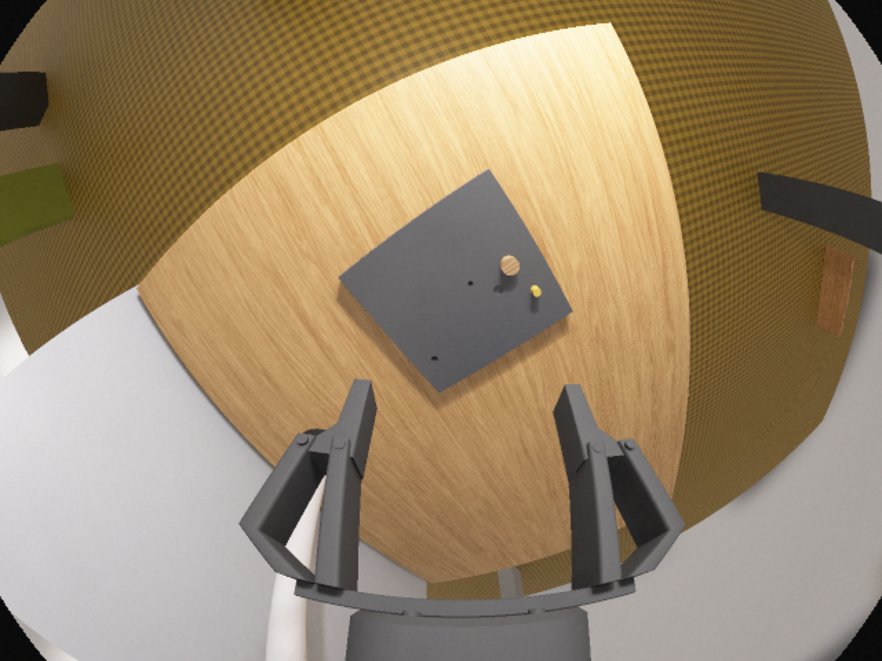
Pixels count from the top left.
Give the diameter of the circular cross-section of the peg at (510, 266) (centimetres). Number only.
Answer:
2
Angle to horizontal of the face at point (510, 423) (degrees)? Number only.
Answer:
0
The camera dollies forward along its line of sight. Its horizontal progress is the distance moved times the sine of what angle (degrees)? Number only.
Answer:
27
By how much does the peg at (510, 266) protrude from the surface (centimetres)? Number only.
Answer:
1
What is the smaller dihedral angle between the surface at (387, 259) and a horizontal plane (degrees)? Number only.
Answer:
0
